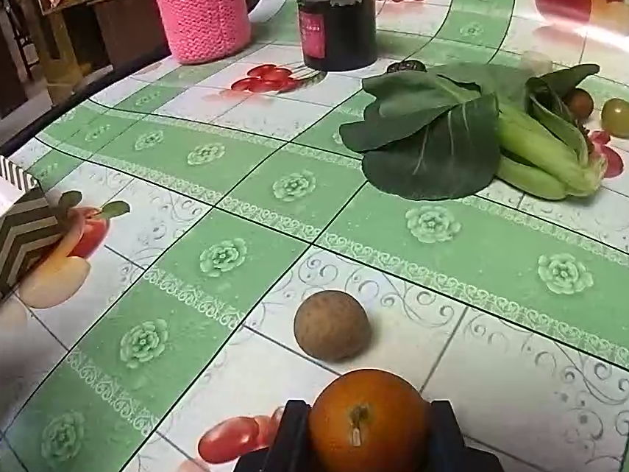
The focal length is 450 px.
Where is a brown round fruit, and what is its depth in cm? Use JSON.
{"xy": [332, 323], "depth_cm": 13.5}
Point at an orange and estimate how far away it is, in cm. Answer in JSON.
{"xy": [368, 437], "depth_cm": 9.8}
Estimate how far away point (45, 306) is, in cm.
16.9
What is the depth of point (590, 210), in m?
0.191
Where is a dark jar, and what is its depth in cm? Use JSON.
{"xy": [339, 26], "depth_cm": 27.5}
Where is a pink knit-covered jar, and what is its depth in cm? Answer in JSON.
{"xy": [199, 0], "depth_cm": 29.6}
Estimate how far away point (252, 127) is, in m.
0.251
